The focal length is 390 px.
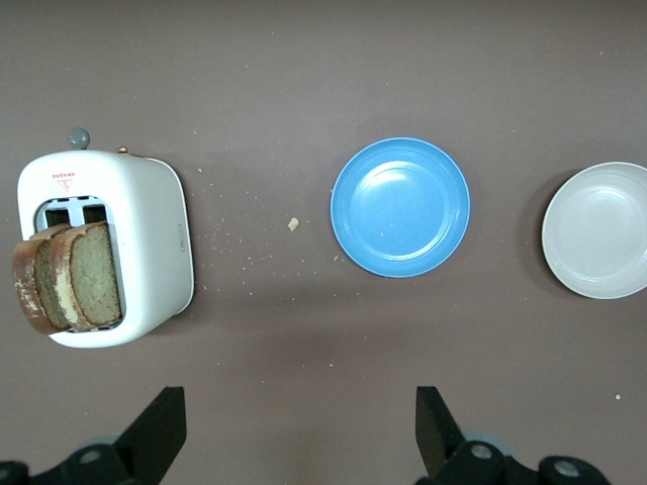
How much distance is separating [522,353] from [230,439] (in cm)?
48.0

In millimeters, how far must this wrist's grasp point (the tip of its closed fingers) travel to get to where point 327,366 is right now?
462

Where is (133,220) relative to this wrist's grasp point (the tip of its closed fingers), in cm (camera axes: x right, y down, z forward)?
(-20.3, -9.1, 26.7)

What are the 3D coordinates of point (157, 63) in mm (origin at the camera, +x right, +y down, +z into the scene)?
(-243, -264, 558)

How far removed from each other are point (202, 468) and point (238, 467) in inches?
2.28

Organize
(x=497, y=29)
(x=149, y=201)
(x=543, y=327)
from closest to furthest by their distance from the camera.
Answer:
(x=149, y=201)
(x=497, y=29)
(x=543, y=327)

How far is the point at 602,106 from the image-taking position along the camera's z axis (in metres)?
0.56

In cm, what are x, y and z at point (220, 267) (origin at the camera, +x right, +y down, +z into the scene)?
(-16.0, 3.1, 59.2)

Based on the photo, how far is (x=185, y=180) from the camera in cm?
57.7

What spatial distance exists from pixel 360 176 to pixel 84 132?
34.7 centimetres

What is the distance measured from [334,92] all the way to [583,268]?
0.45 meters

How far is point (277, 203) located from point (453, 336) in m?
0.34

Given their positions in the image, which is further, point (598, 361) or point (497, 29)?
point (598, 361)

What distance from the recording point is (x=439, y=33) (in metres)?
0.55

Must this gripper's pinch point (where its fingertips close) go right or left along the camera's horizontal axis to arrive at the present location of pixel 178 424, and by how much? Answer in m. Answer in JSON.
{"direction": "left", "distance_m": 0.045}

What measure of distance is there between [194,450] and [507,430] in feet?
1.65

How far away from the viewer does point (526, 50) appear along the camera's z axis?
0.55 metres

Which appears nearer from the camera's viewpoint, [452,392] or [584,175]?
[584,175]

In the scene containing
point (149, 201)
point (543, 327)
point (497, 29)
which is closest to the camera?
point (149, 201)

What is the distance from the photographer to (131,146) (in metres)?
0.57

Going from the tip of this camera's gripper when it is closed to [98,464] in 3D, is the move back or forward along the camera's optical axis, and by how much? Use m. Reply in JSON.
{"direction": "back", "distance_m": 0.064}

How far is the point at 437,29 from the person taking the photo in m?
0.55

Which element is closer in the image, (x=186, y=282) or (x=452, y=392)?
(x=186, y=282)

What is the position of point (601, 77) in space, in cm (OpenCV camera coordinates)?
(39.4, -24.4, 55.8)

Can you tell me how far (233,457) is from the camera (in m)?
0.63

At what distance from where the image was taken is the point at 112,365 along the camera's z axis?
0.61 metres

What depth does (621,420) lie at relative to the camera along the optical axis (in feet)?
2.02
